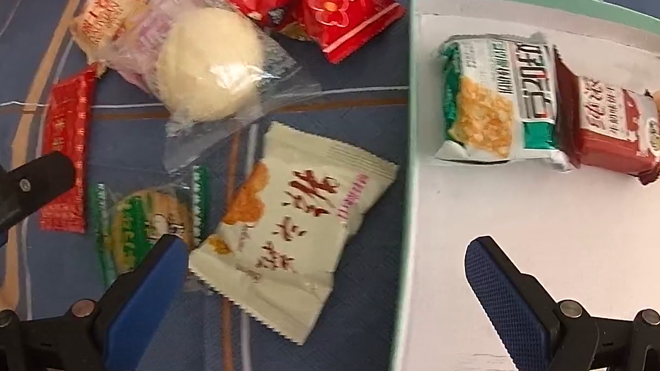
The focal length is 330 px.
To slide the cream packet seen at 270,257 away from the dark red packet seen at 68,112, which way do I push it, left or right, from the camera's view?
Answer:
right
Suppose the robot spins its wrist half a turn around the camera's viewing axis. Would the dark red packet seen at 68,112 then appear left or right of the cream packet seen at 270,257?
Answer:
right
